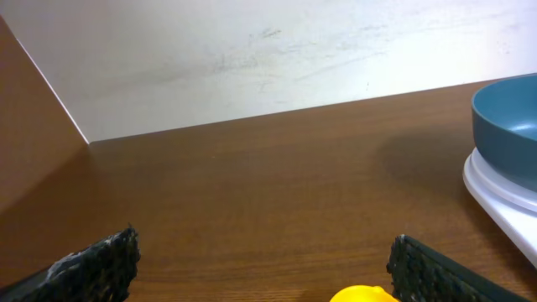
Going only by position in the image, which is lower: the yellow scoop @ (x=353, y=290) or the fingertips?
the yellow scoop @ (x=353, y=290)

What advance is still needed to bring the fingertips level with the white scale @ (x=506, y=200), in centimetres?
approx. 14.5 cm

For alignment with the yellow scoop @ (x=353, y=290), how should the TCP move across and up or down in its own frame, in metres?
0.066 m to the right, 0.116 m down

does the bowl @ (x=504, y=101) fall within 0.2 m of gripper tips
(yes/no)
no

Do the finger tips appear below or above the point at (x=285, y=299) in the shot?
above

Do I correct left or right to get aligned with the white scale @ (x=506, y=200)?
right

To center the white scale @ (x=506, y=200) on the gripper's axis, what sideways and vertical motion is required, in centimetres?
23.2 cm to the right, 8.6 cm down

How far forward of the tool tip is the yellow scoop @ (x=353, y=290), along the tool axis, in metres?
approx. 0.069 m

